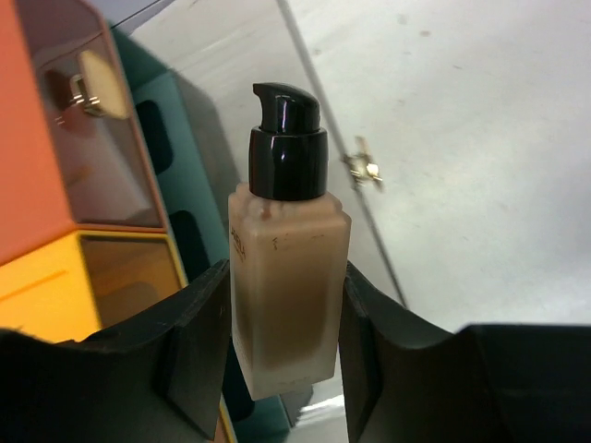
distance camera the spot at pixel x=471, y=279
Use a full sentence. The distance between the lens and the spot at pixel x=471, y=279 is 0.32 metres.
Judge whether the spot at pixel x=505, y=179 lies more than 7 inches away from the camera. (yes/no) yes
